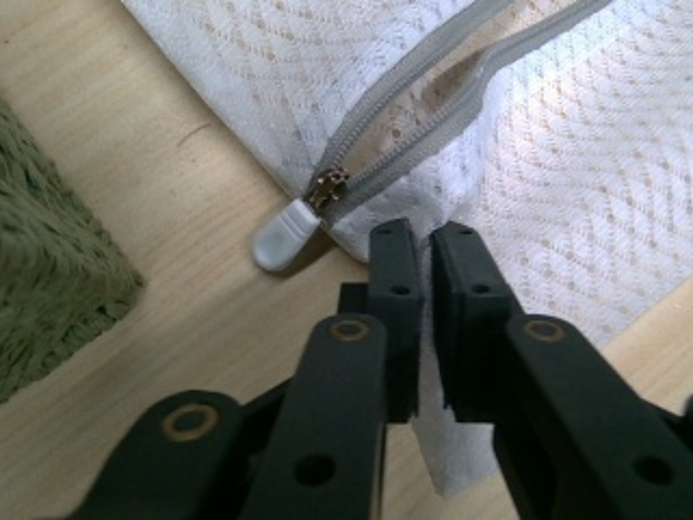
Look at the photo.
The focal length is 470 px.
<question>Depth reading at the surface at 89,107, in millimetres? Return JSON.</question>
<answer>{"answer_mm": 116}</answer>
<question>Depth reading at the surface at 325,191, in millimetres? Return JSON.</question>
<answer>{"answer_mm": 98}</answer>
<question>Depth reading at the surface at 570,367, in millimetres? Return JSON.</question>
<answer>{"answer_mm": 64}</answer>
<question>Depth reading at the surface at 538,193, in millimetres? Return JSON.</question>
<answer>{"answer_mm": 111}</answer>
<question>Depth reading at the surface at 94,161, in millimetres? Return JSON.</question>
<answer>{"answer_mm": 115}</answer>
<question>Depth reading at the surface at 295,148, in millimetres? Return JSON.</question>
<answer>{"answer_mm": 111}</answer>
